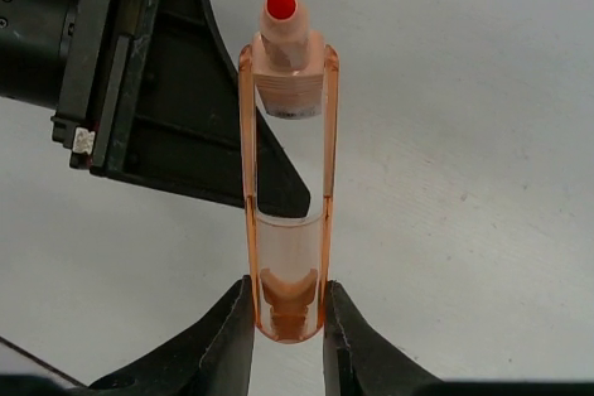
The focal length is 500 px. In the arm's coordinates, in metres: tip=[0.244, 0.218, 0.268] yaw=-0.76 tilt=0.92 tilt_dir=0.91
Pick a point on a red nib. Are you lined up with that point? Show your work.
Red nib: at (281, 3)
Spot straight below the gripper: (289, 294)
Error right in the picture ≈ 0.005 m
Error up in the picture ≈ 0.067 m
Picture right, in the arm's axes = (cos(yaw), sin(yaw)) = (cos(-0.76), sin(-0.76)) = (0.725, -0.689)
Picture up, in the arm's axes = (-sin(yaw), cos(yaw)) = (0.689, 0.725)
Move = error right × picture right + error up × picture up = 0.005 × (0.725, -0.689) + 0.067 × (0.689, 0.725) = (0.050, 0.045) m
Goal = tip + move = (0.244, 0.218) + (0.050, 0.045) = (0.294, 0.263) m
Distance to move = √(0.050² + 0.045²) = 0.067 m
Lined up (within 0.02 m)? 0.067 ≥ 0.02, so no
